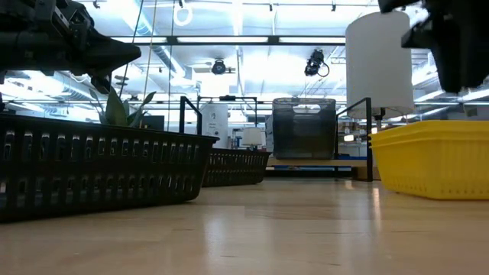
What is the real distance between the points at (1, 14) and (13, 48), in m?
0.055
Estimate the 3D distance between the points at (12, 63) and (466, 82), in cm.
55.1
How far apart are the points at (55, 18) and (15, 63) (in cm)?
12.7
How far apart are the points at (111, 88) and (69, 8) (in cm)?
15.5
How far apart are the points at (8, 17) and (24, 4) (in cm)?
3.0
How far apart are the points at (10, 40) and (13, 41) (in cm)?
0.4
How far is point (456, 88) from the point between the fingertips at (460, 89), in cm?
1.6
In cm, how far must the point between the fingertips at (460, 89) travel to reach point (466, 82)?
2.0
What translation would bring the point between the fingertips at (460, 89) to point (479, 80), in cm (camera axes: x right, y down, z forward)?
-0.1, -0.4, -2.0
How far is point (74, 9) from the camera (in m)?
0.379
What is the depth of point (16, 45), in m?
0.348
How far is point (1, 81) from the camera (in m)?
0.376
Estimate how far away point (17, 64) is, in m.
0.362
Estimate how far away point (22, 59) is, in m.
0.358
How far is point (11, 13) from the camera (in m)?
0.360
